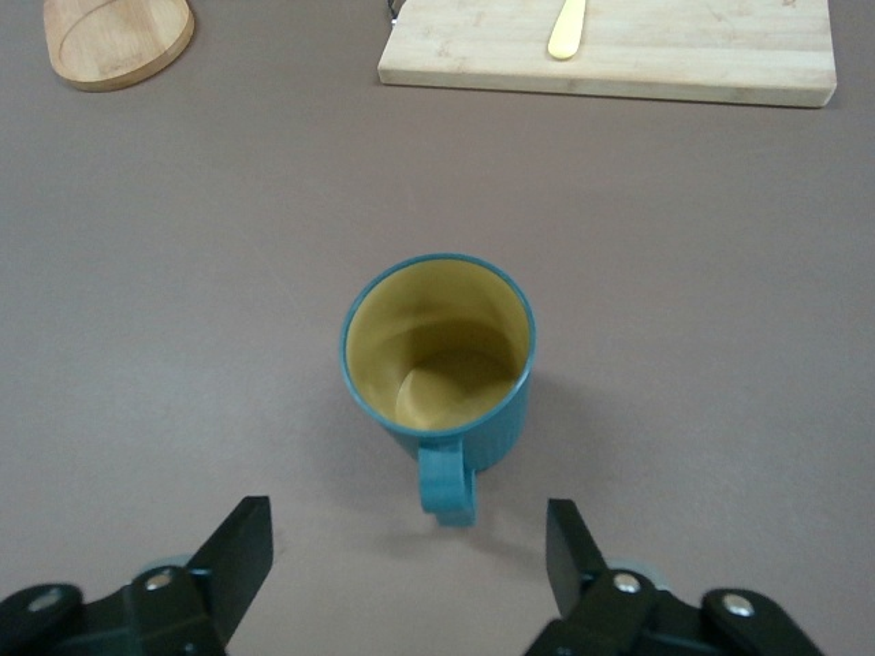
gripper move toward the handle @ (x=443, y=481)	11 mm right, 0 mm up and 44 mm forward
